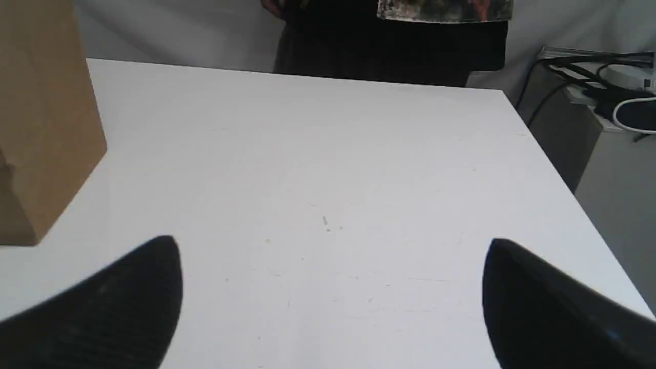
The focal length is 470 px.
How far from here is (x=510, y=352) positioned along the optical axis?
0.105 metres

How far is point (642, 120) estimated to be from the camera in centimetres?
105.4

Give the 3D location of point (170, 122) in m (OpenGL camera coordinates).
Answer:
(-0.187, 0.041, -0.542)

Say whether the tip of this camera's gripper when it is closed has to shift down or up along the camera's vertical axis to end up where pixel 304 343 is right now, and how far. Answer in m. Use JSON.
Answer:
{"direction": "down", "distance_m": 0.094}

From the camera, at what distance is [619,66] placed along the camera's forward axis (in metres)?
1.297

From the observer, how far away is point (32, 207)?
352 mm

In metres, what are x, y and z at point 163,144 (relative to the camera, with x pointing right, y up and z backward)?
(-0.182, 0.014, -0.502)

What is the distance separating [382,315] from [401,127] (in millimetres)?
297

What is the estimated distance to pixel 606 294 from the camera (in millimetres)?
375

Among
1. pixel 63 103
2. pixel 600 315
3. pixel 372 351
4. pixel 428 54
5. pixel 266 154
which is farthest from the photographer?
pixel 428 54

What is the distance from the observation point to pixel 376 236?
409 millimetres

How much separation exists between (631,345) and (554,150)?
50.64 inches

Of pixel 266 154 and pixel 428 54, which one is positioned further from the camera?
pixel 428 54

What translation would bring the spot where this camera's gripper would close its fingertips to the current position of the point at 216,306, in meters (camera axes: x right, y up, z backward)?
(-0.082, -0.075, -0.210)

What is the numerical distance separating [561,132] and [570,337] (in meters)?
1.262

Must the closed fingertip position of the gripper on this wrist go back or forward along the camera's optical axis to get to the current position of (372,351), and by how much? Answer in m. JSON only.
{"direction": "forward", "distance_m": 0.191}

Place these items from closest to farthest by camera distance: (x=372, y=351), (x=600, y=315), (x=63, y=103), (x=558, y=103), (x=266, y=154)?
1. (x=600, y=315)
2. (x=372, y=351)
3. (x=63, y=103)
4. (x=266, y=154)
5. (x=558, y=103)

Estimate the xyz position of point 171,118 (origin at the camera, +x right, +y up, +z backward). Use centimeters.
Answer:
(-19.0, 4.7, -55.2)

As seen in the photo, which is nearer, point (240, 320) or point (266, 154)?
point (240, 320)

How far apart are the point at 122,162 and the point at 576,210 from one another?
455mm

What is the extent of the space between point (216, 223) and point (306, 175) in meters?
0.111

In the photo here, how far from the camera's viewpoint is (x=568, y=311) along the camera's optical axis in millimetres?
82

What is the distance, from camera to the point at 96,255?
1.180ft

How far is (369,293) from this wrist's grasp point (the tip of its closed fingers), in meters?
0.245

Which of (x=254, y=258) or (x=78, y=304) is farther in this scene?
(x=254, y=258)

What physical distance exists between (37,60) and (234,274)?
0.215m

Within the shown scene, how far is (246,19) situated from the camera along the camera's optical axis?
1249 millimetres
